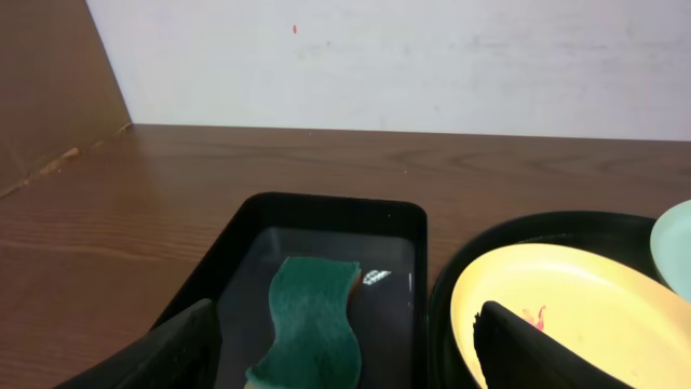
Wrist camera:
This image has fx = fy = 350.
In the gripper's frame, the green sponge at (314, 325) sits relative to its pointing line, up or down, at 12.2 cm down.
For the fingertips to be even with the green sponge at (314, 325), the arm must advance 11.3 cm.
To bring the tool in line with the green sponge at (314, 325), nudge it left.
